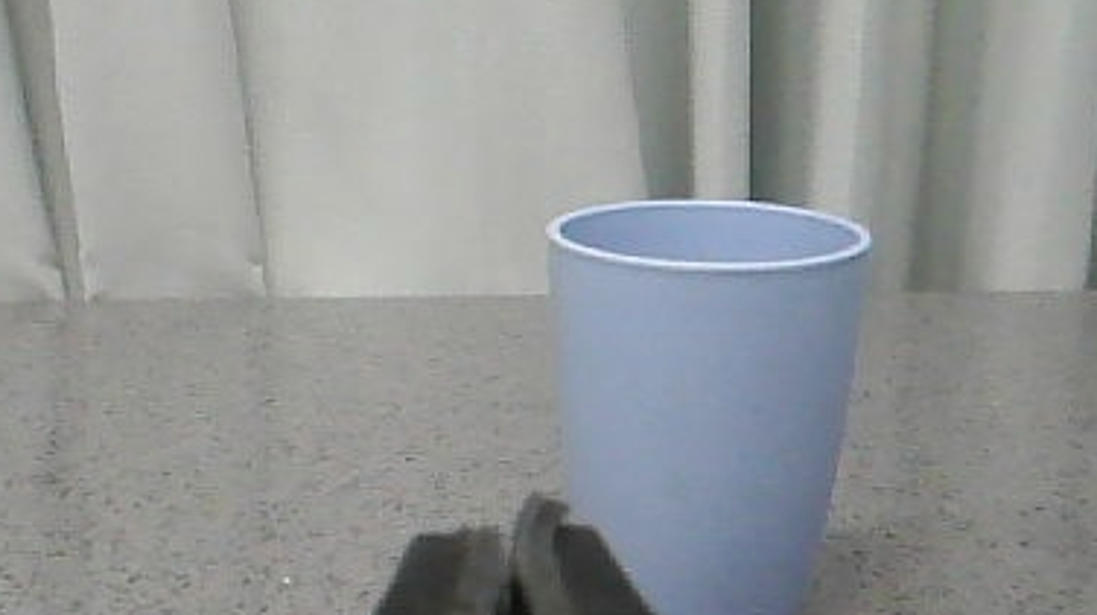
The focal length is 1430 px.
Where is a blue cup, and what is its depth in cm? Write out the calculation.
Position in the image: (710, 313)
Edges: (564, 431), (841, 431)
Size in pixels = 841 − 564 = 277 px
Physical size ≈ 6.7 cm
Distance from the camera = focal length × physical size / size in pixels = 1430 × 6.7 / 277 = 34.6 cm
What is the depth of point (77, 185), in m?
0.672
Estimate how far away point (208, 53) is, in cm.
66.2
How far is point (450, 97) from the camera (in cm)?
67.9
